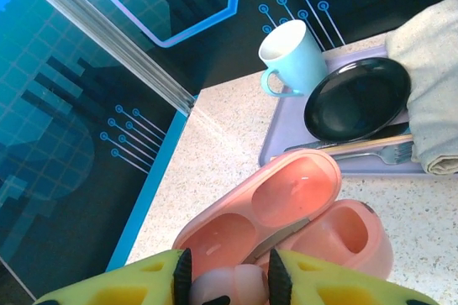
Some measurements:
In the left-right direction, how far is the grey cloth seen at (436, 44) from the fingers? Use a full sentence.
The off-center distance of the grey cloth from the gripper centerline is 26.3 centimeters right.
How far must the end effector travel sideways and vertically to aim directly at the pink charging case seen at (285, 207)? Use a full sentence.
The end effector points straight at the pink charging case after shifting 1.7 centimeters right and 0.9 centimeters up.
What is the depth gap between the gripper fingertips and the pink charging case, along the approach direction only? Use a full sentence.
The pink charging case lies ahead of the gripper tips, along the gripper axis, by 1.6 centimeters.
Quick one: fingertip distance to the pink earbud? Use a full sentence.
From the end effector fingertips to the pink earbud it is 1.1 centimeters.
How far does the TCP still need to travel forward to reach the level of the grey cloth? Use a full sentence.
To be level with the grey cloth, the gripper must still advance 35.7 centimeters.
